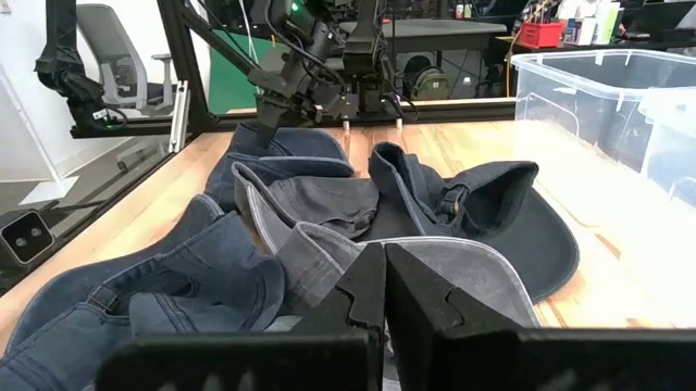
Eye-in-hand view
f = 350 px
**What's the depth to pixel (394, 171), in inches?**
I'd say 13.7 inches.

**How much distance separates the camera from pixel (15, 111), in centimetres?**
Somewhere near 221.1 centimetres.

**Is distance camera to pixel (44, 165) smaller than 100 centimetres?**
Nope

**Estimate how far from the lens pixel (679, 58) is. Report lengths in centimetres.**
About 42.8 centimetres.

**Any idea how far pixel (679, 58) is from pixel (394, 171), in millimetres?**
Estimated: 396 millimetres.

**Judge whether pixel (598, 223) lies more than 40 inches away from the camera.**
Nope

